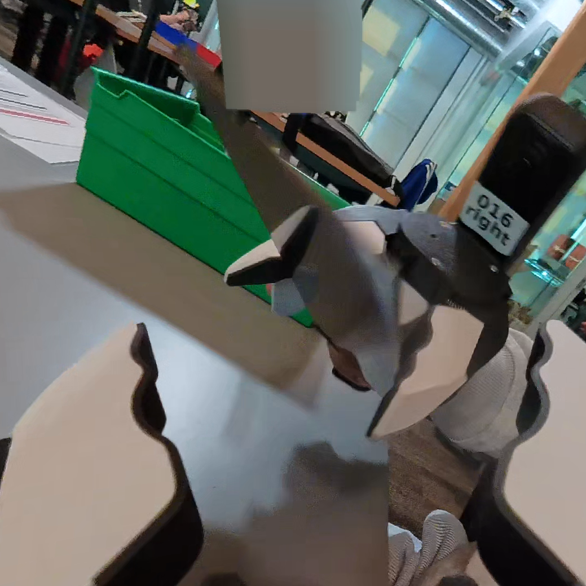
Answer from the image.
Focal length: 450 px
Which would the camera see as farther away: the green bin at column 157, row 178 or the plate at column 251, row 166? the green bin
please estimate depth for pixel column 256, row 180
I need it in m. 0.148 meters
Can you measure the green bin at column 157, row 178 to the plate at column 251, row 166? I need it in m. 0.335 meters
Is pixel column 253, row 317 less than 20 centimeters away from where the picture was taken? no
